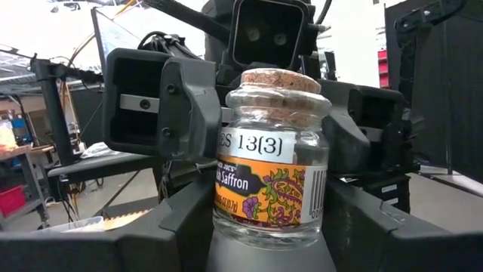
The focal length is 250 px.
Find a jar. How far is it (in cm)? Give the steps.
Pixel: (274, 146)
Endpoints: (263, 248), (281, 70)
Span in pixels = sqrt((281 - 263)^2 + (248 - 70)^2) = 179 px
Physical span: about 6.1 cm
Depth = focal length * physical span / span in pixels = 250 * 6.1 / 179 = 8.5 cm
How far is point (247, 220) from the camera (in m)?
0.084
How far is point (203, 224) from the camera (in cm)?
8.5
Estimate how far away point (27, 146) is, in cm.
260.3
